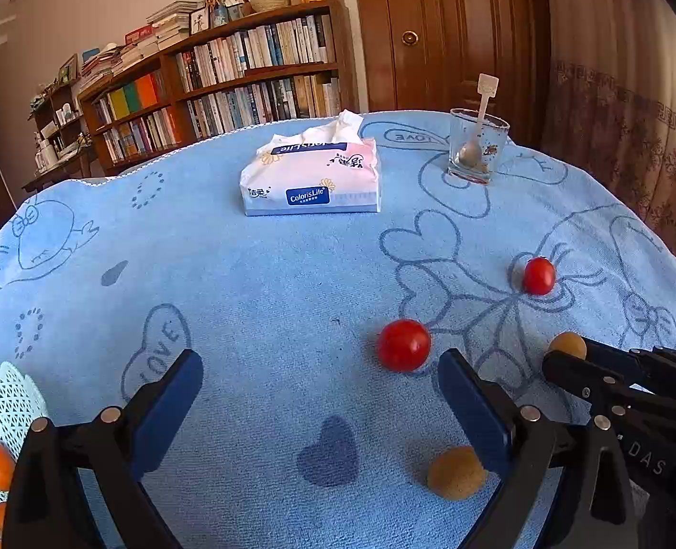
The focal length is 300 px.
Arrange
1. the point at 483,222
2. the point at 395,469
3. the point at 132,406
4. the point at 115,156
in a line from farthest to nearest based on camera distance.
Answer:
1. the point at 115,156
2. the point at 483,222
3. the point at 395,469
4. the point at 132,406

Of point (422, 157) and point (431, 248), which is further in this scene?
point (422, 157)

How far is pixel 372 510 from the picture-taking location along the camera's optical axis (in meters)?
0.10

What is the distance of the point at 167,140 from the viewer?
1272 mm

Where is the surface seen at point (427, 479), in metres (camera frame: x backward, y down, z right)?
(-0.112, 0.098, 0.045)

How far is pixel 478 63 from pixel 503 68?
118 millimetres

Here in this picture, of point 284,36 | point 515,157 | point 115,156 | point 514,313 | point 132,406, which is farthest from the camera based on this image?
point 115,156

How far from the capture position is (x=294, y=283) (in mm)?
208

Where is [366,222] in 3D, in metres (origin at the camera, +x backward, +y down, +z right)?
(-0.252, -0.045, 0.025)

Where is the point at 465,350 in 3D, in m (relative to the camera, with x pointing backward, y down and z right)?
(-0.162, 0.046, 0.077)

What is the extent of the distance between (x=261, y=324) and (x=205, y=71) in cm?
136.7

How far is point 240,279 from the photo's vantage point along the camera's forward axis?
21.3cm

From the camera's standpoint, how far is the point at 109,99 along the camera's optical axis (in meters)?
1.13

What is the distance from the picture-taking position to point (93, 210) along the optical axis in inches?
12.39

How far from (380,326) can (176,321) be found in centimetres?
14.2

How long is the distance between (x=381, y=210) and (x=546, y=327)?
6.77 inches

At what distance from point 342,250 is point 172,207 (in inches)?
8.63

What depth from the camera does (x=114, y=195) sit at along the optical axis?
13.09 inches

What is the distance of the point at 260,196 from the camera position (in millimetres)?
254

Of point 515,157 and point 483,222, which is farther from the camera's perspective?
point 515,157

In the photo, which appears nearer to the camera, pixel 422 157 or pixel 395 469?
pixel 395 469

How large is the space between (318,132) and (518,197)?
0.23m

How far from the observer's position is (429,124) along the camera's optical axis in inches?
16.27
